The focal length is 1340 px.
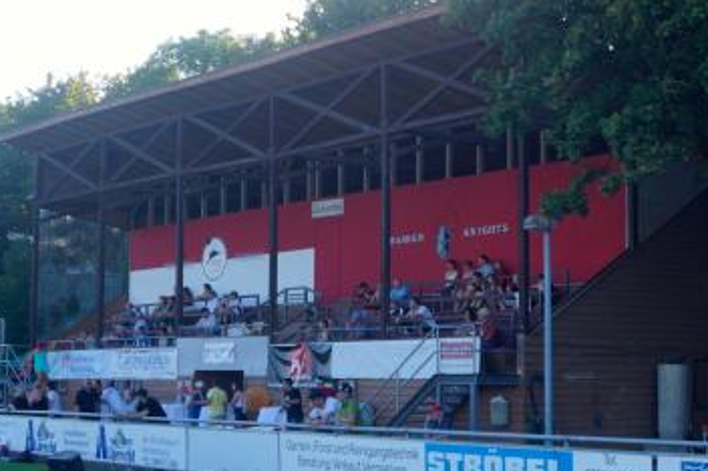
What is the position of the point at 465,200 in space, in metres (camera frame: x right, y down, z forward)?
(2.79, -0.88, 33.85)

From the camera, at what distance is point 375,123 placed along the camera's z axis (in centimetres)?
3417

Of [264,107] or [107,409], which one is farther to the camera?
[264,107]

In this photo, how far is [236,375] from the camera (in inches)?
1337

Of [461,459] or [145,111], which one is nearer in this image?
[461,459]

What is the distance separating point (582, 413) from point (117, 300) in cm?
2560

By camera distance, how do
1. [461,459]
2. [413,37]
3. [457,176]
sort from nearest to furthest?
[461,459] → [413,37] → [457,176]

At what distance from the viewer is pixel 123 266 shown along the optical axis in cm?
5401

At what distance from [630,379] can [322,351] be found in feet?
21.7

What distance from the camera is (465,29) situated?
1031 inches

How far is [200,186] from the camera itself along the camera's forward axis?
42.4 metres

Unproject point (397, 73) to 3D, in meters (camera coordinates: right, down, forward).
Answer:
(0.98, -3.67, 30.51)

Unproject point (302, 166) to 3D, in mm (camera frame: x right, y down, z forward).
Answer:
(-1480, -2001, 38687)

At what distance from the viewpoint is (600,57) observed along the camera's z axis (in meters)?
23.2

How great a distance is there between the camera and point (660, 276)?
2968cm

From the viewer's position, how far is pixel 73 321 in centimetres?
5158

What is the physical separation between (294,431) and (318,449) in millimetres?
793

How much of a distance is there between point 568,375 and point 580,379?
0.39m

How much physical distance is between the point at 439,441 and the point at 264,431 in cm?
393

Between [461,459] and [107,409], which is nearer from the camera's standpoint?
[461,459]

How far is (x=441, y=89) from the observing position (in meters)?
28.1

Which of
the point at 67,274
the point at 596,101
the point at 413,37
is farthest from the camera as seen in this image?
the point at 67,274

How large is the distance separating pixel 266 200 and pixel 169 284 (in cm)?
550
